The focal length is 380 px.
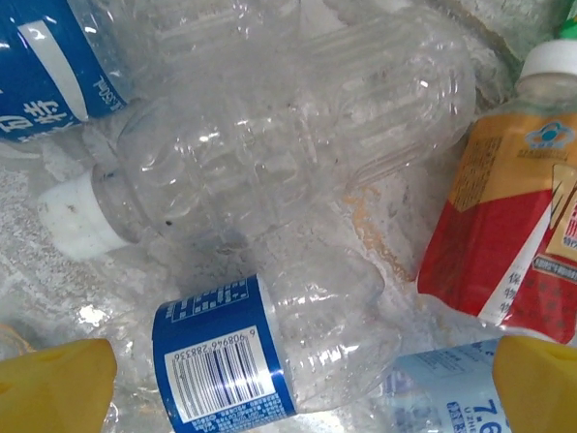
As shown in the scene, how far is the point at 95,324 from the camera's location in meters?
0.177

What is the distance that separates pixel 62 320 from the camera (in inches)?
6.87

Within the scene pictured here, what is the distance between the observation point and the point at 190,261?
0.182 metres

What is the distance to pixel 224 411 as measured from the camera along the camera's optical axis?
0.130 m

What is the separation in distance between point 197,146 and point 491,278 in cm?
11.8

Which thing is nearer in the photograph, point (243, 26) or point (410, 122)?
point (410, 122)

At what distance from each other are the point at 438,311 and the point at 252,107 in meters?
0.147

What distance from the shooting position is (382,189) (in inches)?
7.67

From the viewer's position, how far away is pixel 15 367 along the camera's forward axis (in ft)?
0.248

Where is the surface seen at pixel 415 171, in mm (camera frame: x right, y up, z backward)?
(67, 23, -197)

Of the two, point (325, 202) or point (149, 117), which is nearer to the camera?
point (149, 117)

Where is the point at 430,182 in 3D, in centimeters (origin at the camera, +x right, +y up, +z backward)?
(7.5, 1.8, -19.8)

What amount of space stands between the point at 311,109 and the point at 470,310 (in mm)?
98

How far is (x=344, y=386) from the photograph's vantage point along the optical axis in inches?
5.70

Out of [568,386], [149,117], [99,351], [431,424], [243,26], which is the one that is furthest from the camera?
[243,26]

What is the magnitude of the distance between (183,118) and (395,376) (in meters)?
0.154

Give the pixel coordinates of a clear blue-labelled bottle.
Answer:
(263,356)

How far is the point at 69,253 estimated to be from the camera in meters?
0.134
